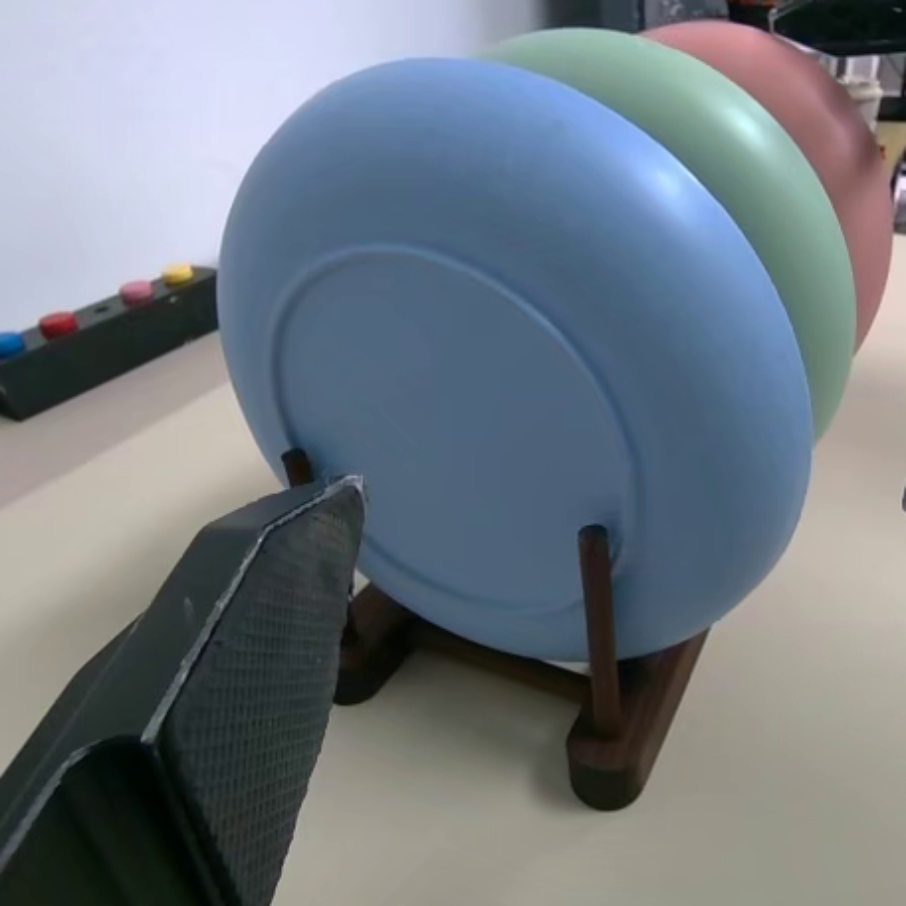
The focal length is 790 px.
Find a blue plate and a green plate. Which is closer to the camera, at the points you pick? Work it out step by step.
Blue plate: pixel (490, 302), depth: about 17.9 cm
Green plate: pixel (702, 117), depth: about 21.7 cm
Comparison: 17.9 < 21.7
Answer: blue plate
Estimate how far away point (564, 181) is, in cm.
16.8
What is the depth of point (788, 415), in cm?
18.7
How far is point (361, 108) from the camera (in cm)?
18.4
